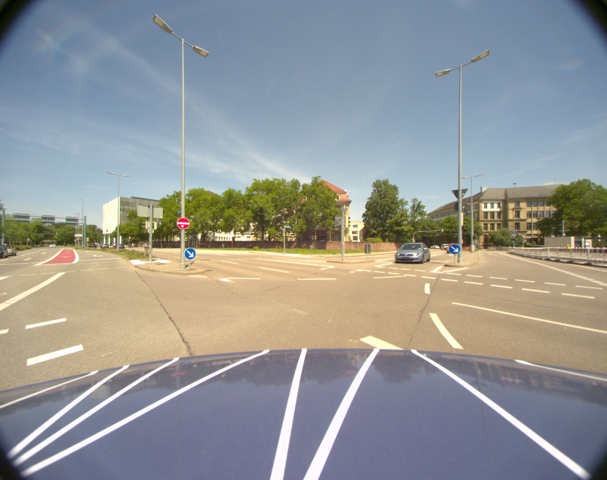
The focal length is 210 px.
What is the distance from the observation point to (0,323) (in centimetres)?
466

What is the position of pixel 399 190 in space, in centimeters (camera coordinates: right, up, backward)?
(2939, 1595, -6616)

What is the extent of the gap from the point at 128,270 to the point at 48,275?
3465 mm

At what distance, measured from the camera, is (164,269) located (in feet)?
40.0

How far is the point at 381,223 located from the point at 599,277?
59538 millimetres

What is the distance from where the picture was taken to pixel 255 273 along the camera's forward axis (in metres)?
11.1

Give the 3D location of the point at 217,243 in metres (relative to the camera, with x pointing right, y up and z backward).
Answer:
(-25.85, -0.44, -63.01)

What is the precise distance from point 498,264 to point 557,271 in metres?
3.69

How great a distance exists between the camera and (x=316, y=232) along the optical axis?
66354mm

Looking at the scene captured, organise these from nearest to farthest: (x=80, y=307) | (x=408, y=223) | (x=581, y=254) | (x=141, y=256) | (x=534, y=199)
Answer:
(x=80, y=307)
(x=581, y=254)
(x=141, y=256)
(x=408, y=223)
(x=534, y=199)

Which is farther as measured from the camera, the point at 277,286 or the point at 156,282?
the point at 156,282

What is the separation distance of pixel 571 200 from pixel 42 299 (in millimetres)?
101606

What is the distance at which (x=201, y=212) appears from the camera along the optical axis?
5569cm

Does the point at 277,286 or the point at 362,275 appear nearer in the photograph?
the point at 277,286

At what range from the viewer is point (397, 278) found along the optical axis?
351 inches

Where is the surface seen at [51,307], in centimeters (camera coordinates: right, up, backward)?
(-681, -176, -574)

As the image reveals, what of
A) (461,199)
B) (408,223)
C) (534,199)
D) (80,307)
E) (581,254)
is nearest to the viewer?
(80,307)

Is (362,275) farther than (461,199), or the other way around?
(461,199)

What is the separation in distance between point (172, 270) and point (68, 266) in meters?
10.5

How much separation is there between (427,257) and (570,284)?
24.5ft

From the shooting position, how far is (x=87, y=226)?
48934 mm

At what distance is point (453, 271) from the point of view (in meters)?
10.5

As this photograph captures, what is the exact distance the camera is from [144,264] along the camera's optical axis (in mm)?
16142
